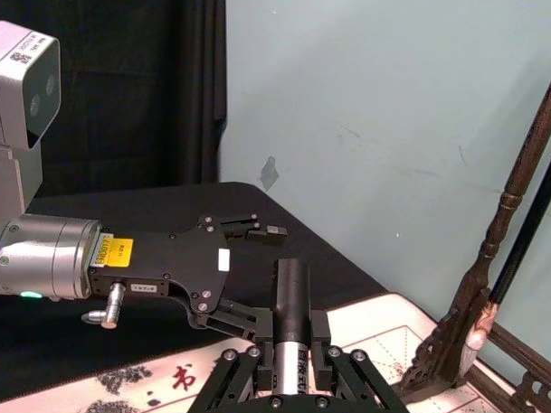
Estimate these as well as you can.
Which is at a greater distance from the camera, the point at x=437, y=385 or the point at x=245, y=73? The more distant is the point at x=245, y=73.
how far is it the point at x=18, y=194 to the point at x=325, y=55
Answer in millimeters. A rough figure will do. That's roughly 478 mm.
If you stretched a string from the point at x=437, y=385 straight to the point at x=528, y=180, how long would it be (millimeters)? A rough figure will do. Roughly 197 mm.
depth from camera for the point at x=18, y=194
Answer in millimeters. A rough figure will do. Close to 195 mm.
How far is the point at x=460, y=11 beyond the point at x=204, y=403 as seen from the camera (millimeters)? A rough figure will do. The point at x=460, y=11 sits 252 mm further back.
